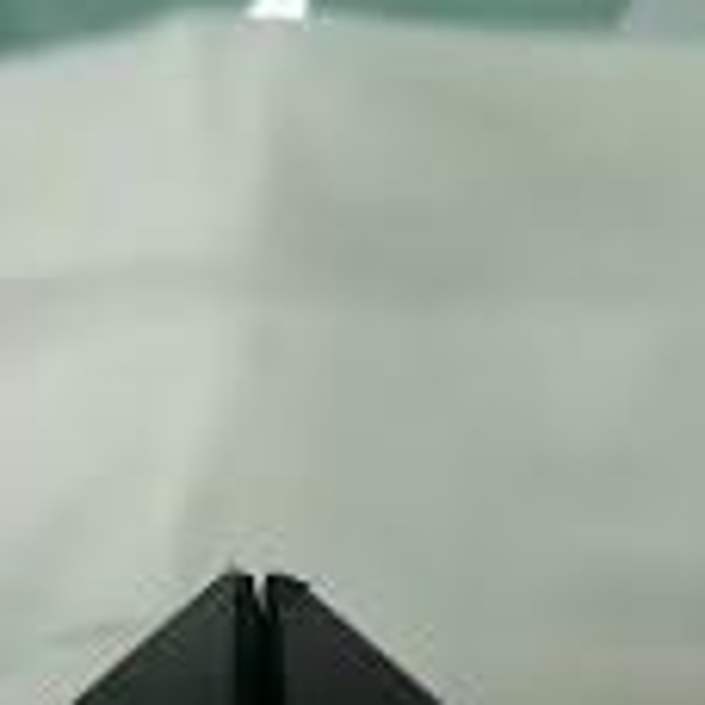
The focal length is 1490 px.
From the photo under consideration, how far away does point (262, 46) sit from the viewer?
0.238m

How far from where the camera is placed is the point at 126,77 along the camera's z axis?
0.224m

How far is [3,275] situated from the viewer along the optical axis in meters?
0.220

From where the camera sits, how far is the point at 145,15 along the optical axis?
223 mm

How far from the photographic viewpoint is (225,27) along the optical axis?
233 mm

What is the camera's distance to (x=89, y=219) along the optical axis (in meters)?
0.228

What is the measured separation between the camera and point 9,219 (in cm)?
21.7
